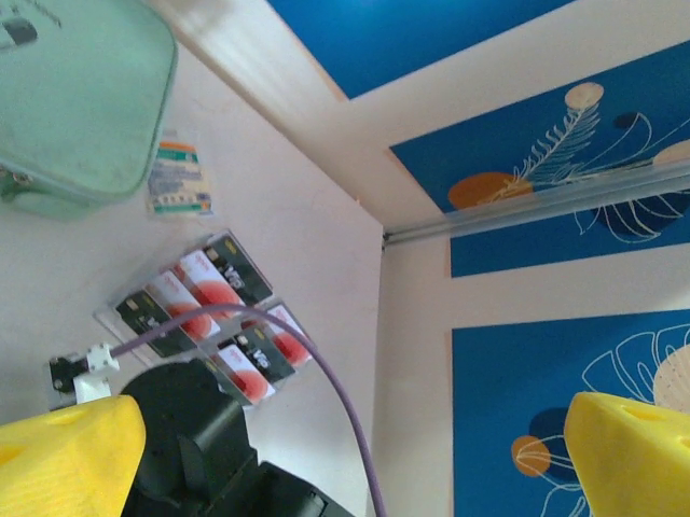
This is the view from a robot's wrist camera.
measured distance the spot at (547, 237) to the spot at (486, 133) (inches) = 10.4
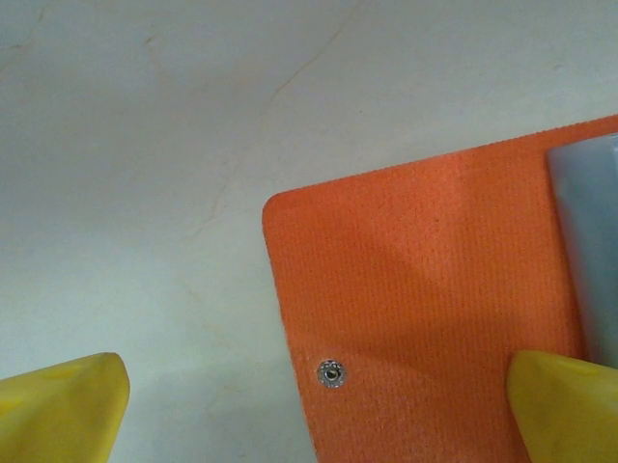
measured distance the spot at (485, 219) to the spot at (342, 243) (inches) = 1.4
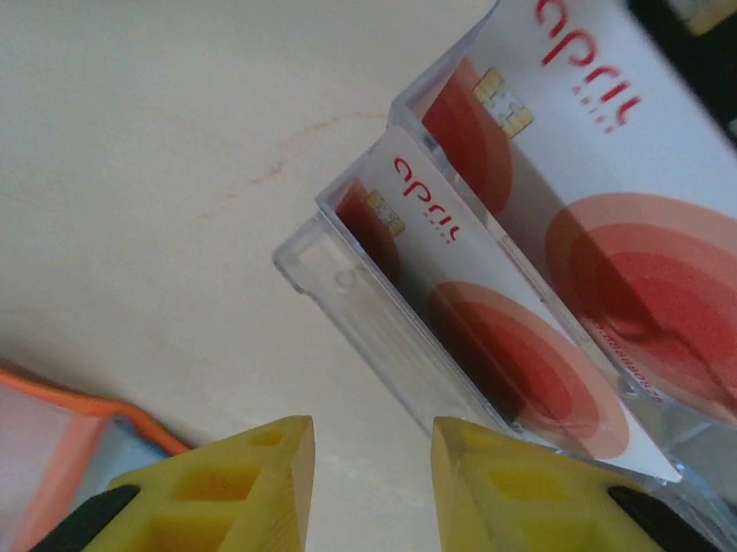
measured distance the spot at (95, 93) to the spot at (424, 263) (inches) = 5.4
